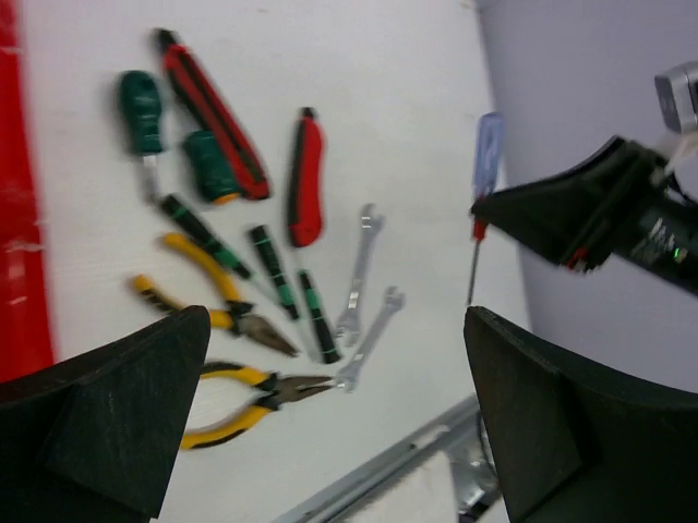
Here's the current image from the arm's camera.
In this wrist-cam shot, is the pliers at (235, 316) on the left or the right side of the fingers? left
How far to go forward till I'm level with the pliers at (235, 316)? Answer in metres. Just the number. 0.113
